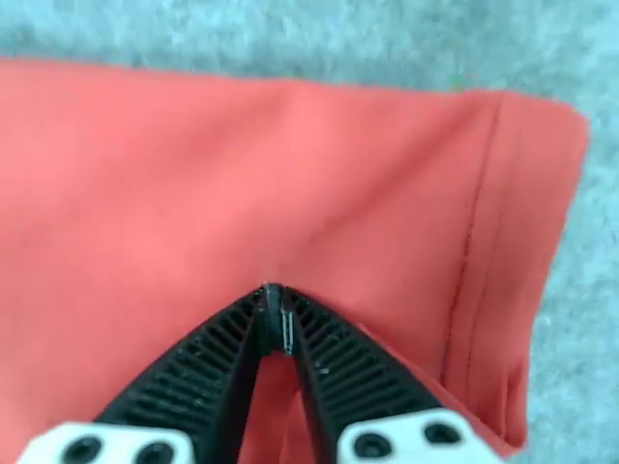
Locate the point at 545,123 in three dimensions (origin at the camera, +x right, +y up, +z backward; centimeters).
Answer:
(7.0, 2.9, -12.5)

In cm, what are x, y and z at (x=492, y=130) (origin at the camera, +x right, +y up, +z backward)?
(5.5, 2.7, -12.5)

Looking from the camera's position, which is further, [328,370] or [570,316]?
[570,316]

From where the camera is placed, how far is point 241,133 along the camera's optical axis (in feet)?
0.392

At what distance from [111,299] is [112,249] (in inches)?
0.57

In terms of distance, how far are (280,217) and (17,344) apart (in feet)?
0.273

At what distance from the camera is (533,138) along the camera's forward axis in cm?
12.5

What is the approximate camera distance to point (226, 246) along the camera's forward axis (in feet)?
0.410

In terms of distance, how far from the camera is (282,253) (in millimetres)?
127

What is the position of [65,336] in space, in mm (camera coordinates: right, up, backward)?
(-67, -32, -126)

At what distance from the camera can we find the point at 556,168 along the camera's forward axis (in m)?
0.126

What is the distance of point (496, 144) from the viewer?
4.93 inches

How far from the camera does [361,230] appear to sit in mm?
126

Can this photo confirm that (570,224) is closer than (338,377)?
No

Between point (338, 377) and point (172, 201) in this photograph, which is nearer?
point (338, 377)

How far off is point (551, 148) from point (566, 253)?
0.130ft

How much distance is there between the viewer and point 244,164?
0.121m

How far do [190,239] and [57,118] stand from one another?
46mm

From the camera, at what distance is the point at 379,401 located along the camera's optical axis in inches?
3.34

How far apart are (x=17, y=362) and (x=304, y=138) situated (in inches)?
4.07

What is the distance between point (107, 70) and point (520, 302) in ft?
0.435
